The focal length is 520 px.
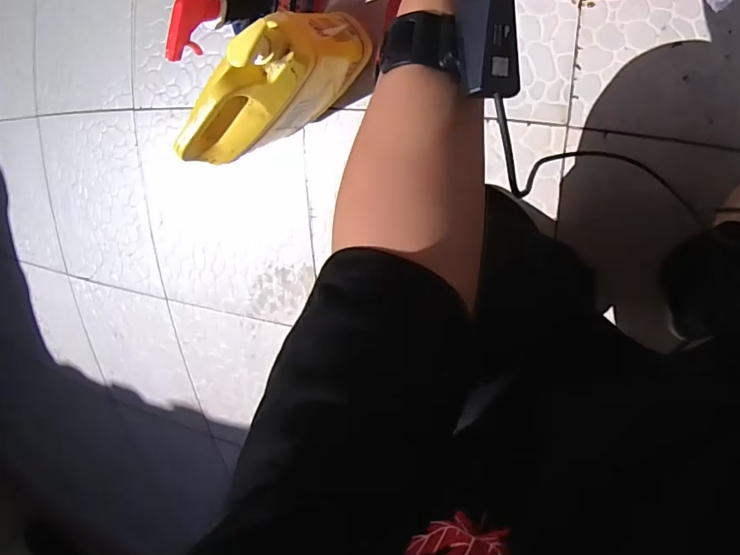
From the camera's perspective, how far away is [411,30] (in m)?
0.29

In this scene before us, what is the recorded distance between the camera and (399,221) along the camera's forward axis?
0.29 meters

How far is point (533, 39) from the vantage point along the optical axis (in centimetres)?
61.1

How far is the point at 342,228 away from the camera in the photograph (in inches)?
12.18

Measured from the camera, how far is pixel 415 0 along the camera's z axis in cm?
29.4

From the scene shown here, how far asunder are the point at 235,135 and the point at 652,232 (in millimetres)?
563

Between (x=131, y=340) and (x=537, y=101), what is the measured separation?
1073 millimetres

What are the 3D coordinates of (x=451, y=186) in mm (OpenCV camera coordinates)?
(46, -52, 296)

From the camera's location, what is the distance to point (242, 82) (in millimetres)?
517

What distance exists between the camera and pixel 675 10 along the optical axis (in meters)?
0.52

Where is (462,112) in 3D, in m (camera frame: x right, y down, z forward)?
(0.052, -0.098, 0.297)

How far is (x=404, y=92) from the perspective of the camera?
293mm

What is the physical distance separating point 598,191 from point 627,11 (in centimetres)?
25.3

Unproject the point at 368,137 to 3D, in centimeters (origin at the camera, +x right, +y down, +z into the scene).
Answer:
(-0.3, -8.1, 30.4)

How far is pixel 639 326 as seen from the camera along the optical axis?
0.73m
